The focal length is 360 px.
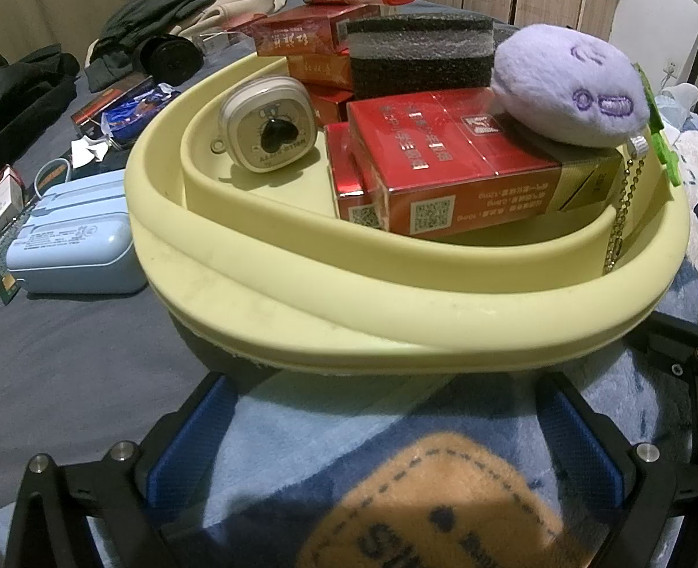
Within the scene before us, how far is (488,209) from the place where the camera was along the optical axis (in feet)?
0.302

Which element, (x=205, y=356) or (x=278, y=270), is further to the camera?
(x=205, y=356)

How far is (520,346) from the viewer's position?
0.190ft

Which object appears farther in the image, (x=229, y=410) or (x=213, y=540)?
(x=229, y=410)

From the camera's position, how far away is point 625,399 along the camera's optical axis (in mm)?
84

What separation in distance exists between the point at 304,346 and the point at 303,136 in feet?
0.336

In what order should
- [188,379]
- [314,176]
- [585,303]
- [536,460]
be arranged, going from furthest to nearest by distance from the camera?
[314,176] → [188,379] → [536,460] → [585,303]

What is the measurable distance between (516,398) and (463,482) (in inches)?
1.15

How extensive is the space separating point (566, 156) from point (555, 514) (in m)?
0.103

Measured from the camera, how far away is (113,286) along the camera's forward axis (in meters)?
0.122

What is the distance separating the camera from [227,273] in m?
0.073

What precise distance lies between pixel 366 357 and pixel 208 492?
0.207 ft

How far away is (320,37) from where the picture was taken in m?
0.133

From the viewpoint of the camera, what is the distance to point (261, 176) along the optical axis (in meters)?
0.148

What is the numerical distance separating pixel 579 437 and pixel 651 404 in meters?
0.044

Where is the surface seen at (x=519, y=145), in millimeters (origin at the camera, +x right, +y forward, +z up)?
(49, 91, 41)

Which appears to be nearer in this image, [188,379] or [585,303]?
[585,303]

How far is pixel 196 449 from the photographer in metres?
0.078

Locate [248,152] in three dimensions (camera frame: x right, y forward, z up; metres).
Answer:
(-0.040, 0.130, 0.051)

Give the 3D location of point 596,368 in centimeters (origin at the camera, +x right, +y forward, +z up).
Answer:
(7.8, 9.2, -2.8)

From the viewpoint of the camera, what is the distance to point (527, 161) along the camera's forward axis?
8.6 cm

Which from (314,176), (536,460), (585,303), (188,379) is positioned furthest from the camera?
(314,176)

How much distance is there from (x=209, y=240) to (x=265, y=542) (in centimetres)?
7.6
